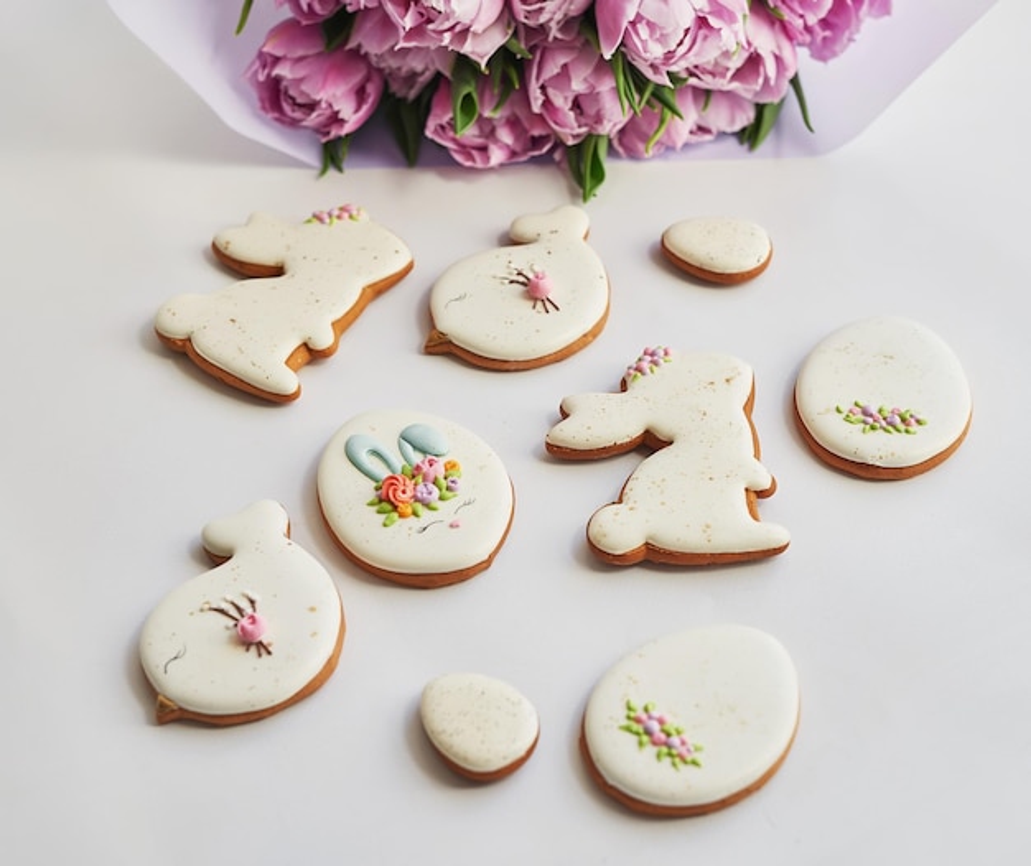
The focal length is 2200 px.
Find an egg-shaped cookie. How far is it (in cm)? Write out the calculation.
Position in the image: (692, 720)
Endpoints: (590, 771), (794, 669)
Span in the image = sqrt((794 - 590)^2 + (771 - 669)^2) = 228 px
True span ≈ 6.7 cm
Depth = focal length * true span / span in the image = 2200 * 6.7 / 228 = 64.6 cm
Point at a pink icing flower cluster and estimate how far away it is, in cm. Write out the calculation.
Position in the image: (415, 489)
Endpoints: (374, 507), (460, 468)
Span in the image = sqrt((460 - 374)^2 + (507 - 468)^2) = 94 px
True span ≈ 3.0 cm
Depth = focal length * true span / span in the image = 2200 * 3.0 / 94 = 70.2 cm
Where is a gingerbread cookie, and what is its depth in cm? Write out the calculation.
Position in the image: (284, 298)
Endpoints: (188, 354), (389, 232)
Span in the image = sqrt((389 - 188)^2 + (354 - 232)^2) = 235 px
True span ≈ 8.1 cm
Depth = focal length * true span / span in the image = 2200 * 8.1 / 235 = 75.8 cm
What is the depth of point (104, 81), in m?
0.872
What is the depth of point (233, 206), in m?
0.817
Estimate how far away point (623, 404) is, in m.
0.726
